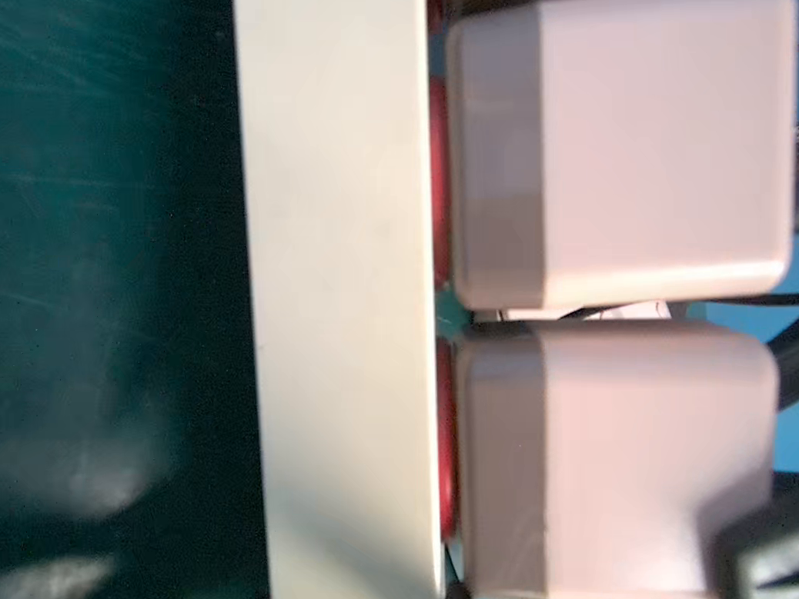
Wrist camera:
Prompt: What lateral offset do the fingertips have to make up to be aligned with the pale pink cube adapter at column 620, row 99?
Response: right: 3.2 cm

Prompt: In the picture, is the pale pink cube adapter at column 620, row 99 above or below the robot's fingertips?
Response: above

